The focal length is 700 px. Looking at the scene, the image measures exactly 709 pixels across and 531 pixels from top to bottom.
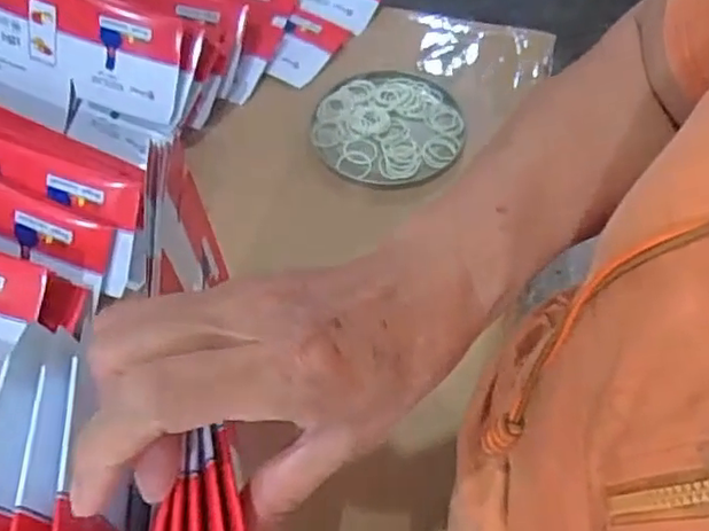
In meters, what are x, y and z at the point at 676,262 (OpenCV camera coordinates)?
(0.090, -0.001, 0.189)

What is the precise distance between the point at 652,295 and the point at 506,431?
0.410 ft

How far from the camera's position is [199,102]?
748 mm

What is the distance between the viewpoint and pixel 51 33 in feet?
2.322

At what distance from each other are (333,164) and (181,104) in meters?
0.167

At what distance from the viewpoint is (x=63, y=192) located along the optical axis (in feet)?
2.007

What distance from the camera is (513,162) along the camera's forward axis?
0.294m

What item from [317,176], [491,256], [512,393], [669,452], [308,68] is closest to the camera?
[669,452]

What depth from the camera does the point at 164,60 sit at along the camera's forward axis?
0.689 meters

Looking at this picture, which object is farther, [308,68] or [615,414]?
[308,68]

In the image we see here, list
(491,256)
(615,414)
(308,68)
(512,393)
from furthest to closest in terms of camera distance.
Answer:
(308,68), (512,393), (491,256), (615,414)

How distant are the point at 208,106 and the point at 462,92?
28.5cm

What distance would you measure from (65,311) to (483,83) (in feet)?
1.643

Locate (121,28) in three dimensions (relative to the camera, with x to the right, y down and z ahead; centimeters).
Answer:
(-22.8, -23.6, 68.7)

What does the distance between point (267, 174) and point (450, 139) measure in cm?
20.1

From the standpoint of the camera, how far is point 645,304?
199 mm

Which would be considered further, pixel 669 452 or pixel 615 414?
pixel 615 414

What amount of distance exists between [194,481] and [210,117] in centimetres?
60.2

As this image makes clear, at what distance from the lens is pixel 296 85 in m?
0.814

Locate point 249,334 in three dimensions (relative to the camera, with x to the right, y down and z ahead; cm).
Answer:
(-3.0, 1.9, 20.9)

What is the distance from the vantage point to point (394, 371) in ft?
0.747

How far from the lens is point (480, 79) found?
2.614 feet

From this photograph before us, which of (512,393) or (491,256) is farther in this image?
(512,393)
